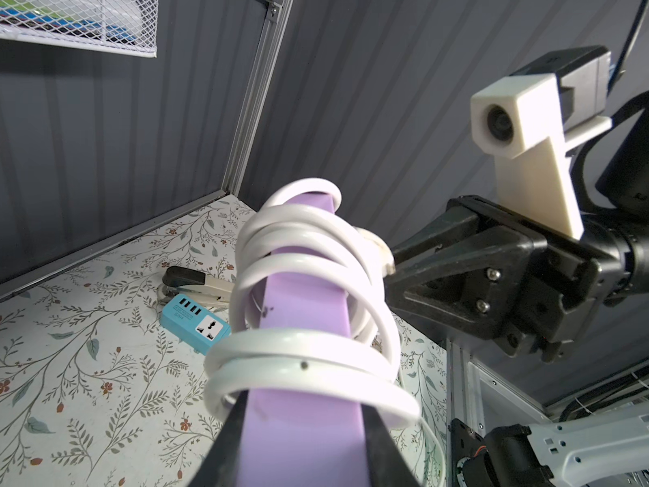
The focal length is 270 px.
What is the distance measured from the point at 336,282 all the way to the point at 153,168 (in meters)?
0.56

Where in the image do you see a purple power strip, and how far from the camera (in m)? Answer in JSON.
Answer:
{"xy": [303, 303], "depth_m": 0.095}

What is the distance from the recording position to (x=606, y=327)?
61.6cm

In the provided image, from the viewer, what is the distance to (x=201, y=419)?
366 mm

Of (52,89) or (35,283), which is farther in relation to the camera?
(35,283)

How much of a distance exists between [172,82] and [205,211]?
11.22 inches

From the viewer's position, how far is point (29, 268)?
1.296 ft

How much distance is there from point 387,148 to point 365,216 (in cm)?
16.0

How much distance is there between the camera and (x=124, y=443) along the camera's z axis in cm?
6.8

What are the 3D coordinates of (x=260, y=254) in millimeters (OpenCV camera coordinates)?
(-27, 4, 111)

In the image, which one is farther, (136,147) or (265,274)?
(136,147)

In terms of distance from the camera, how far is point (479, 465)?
72 mm

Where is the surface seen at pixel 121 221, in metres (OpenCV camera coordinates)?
(-0.411, -0.042, 0.515)

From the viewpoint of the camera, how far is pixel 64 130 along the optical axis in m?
0.34

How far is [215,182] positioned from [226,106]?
0.21 meters

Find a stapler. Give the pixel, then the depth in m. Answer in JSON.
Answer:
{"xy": [198, 287], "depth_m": 0.457}

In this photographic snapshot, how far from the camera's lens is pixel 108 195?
0.46 meters

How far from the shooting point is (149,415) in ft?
0.26

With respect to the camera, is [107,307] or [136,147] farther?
[136,147]
